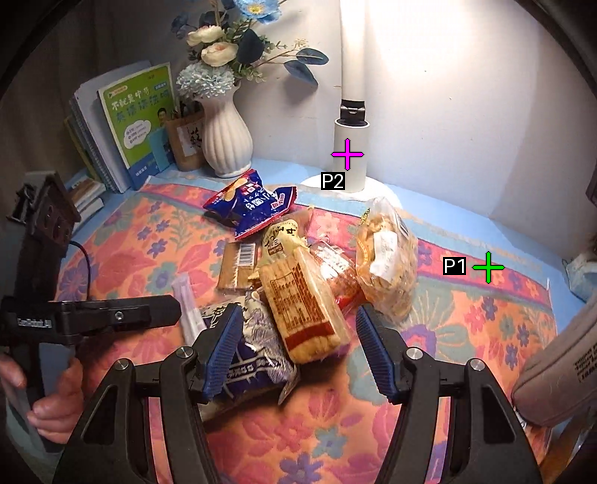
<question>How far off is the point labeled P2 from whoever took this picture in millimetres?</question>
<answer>276</answer>
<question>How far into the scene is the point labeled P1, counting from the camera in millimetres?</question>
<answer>208</answer>
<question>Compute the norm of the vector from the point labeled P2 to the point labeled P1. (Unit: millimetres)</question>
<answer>234</answer>
